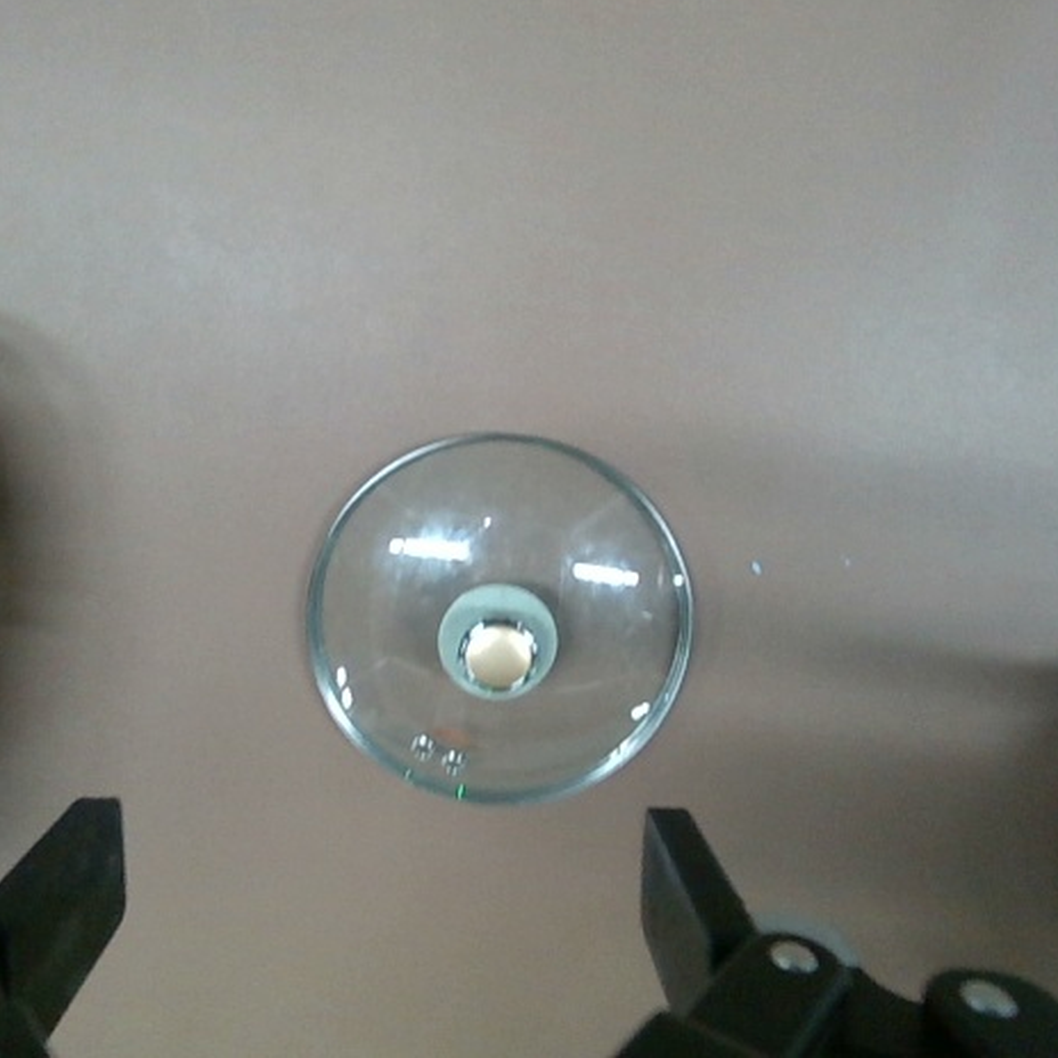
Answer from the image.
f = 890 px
Prompt: How far away does the lid at pixel [502, 600] sit from the point where this was shot?
A) 0.517 m B) 0.927 m C) 0.288 m D) 1.661 m
Response: A

Prompt: Is the lid at pixel [502, 600]'s width under 0.6 m?
A) No B) Yes
Response: B

